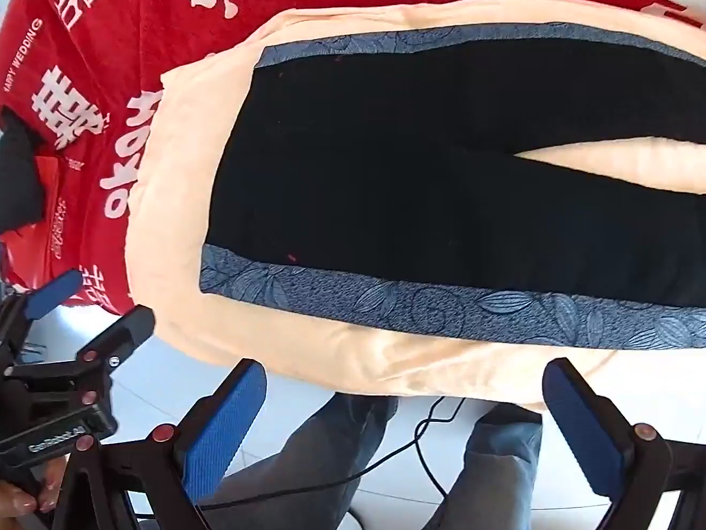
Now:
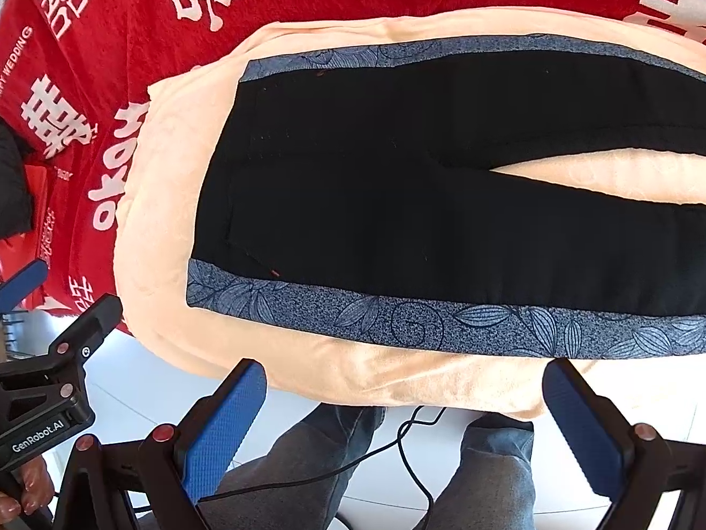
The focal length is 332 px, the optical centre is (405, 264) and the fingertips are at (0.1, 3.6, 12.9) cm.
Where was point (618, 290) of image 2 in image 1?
[642, 279]
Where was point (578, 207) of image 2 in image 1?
[601, 194]
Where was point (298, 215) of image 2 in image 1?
[317, 200]
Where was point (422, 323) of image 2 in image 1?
[443, 309]
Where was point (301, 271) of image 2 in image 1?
[319, 258]
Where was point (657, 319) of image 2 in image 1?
[677, 309]
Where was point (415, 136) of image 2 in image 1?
[436, 121]
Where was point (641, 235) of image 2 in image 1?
[663, 224]
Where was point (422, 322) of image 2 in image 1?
[442, 308]
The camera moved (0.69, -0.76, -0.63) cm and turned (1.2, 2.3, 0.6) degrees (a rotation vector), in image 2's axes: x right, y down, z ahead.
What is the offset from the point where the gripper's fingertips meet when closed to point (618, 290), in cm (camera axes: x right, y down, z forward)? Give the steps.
In image 1: (642, 279)
Lens distortion: too large to triangulate
Depth by eye ≈ 25.8 cm
Right of the camera ≈ 19.6 cm
Down from the camera ≈ 2.3 cm
From the fingertips = (right, down, depth) − fingertips = (19.6, 2.3, 25.8) − (0.1, 3.6, 12.9) = (19.5, -1.3, 12.9) cm
If I closed now, would that point be between the fingertips? no
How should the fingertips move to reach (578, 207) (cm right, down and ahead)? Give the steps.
In image 1: (601, 194)
Lens distortion: too large to triangulate
Depth by eye ≈ 27.7 cm
Right of the camera ≈ 16.3 cm
Down from the camera ≈ -5.4 cm
From the fingertips = (right, down, depth) − fingertips = (16.3, -5.4, 27.7) − (0.1, 3.6, 12.9) = (16.2, -9.0, 14.8) cm
If I closed now, would that point be between the fingertips? no
